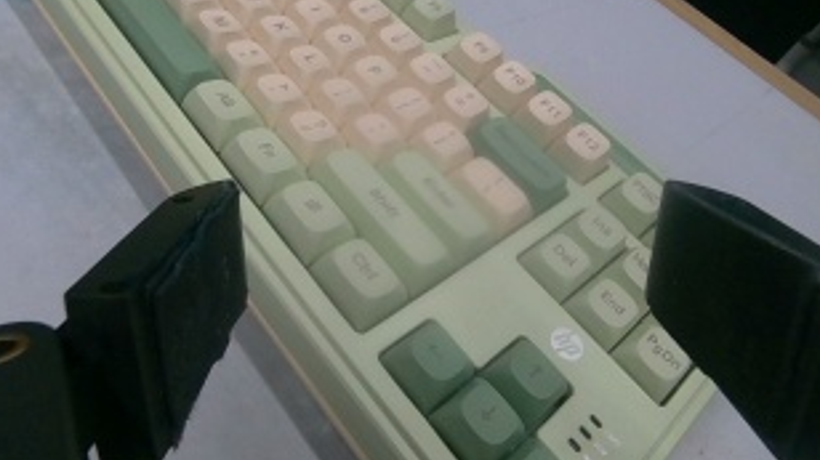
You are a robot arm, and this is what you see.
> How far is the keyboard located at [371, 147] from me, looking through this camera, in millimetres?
185 mm.
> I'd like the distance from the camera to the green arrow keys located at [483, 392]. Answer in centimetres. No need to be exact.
14 cm.
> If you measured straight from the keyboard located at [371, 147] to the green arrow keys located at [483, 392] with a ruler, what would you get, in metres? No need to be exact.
0.08 m.
